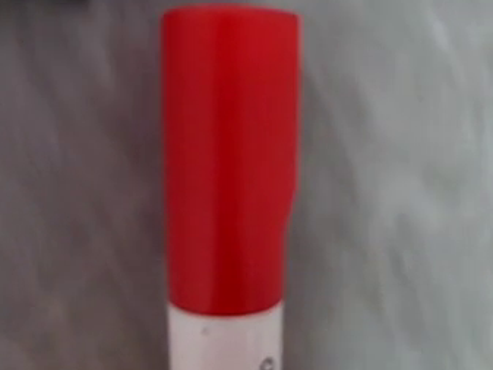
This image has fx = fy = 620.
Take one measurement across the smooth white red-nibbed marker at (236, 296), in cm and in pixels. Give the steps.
Real size ≈ 1.4 cm
Endpoints: (170, 296), (283, 296)
Size in the image = 283 - 170 = 113 px
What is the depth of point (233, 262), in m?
0.073
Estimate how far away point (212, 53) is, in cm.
6.9
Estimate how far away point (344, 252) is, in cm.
9.4
